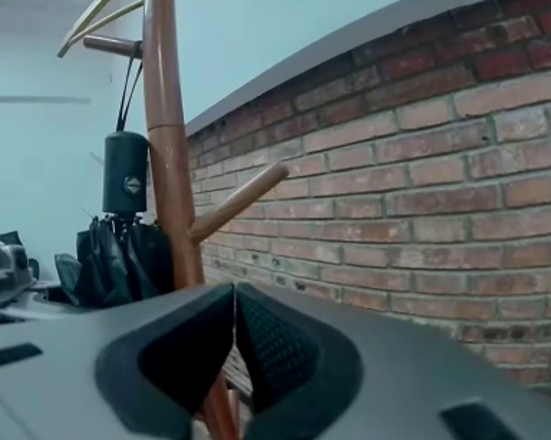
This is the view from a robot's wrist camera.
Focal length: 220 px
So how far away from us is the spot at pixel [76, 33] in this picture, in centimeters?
16.2

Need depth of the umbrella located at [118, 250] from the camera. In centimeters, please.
12.7

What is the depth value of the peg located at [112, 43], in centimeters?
12.6

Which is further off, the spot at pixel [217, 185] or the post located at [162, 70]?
spot at pixel [217, 185]

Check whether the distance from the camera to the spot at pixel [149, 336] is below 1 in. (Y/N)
N

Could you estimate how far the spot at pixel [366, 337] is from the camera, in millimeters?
62

